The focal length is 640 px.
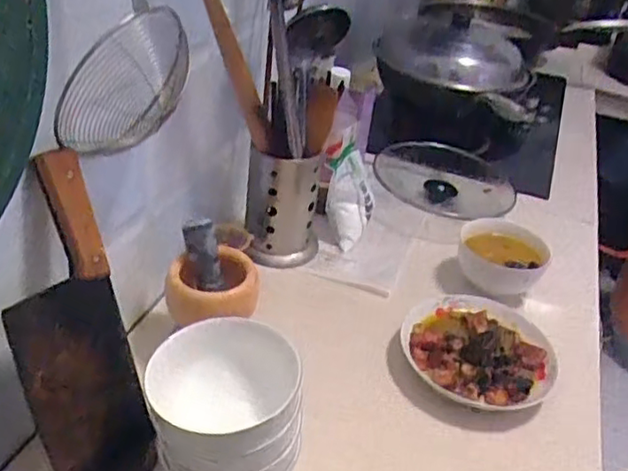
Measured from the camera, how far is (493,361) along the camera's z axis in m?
0.759

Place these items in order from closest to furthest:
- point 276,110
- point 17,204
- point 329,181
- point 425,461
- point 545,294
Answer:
point 17,204 → point 425,461 → point 276,110 → point 329,181 → point 545,294

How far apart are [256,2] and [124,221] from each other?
1.015 ft

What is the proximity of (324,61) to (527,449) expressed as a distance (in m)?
0.678

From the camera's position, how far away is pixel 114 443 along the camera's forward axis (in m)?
0.597

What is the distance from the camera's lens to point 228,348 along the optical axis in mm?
579

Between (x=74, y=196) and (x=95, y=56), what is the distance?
11.9 cm

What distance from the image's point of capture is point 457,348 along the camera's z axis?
76.9 centimetres

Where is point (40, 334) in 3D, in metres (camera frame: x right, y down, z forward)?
(-0.230, 0.083, 0.542)

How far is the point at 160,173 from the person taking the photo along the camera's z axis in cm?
73.8

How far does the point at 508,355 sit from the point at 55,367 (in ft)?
1.671

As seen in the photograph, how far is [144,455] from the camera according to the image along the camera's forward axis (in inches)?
23.83

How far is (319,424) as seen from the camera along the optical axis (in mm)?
692

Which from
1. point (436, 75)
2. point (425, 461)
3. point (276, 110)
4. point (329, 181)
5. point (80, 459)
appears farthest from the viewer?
point (436, 75)

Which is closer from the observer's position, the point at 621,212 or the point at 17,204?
the point at 17,204

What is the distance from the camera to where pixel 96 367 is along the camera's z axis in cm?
58.0

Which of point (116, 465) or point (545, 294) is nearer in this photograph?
point (116, 465)

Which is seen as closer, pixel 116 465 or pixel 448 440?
pixel 116 465

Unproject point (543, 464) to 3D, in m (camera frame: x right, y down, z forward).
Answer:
(0.249, 0.248, 0.695)

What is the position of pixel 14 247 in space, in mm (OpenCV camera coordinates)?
(-247, 10, 530)

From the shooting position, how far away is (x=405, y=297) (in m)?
0.927

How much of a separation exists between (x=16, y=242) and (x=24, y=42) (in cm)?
24.2

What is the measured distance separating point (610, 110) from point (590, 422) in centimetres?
116.9
